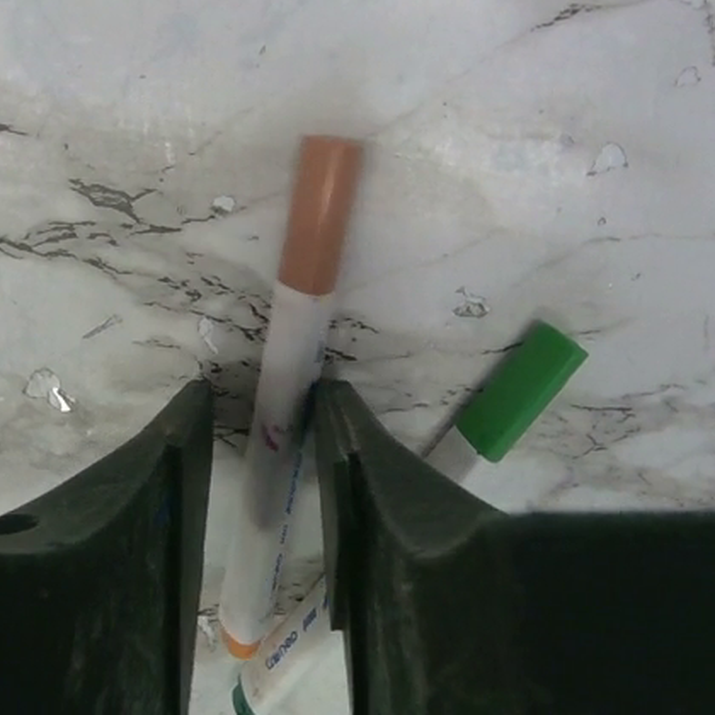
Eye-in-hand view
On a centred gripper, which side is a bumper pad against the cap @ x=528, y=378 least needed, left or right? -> Left.
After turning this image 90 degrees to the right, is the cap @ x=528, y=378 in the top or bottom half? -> Bottom.
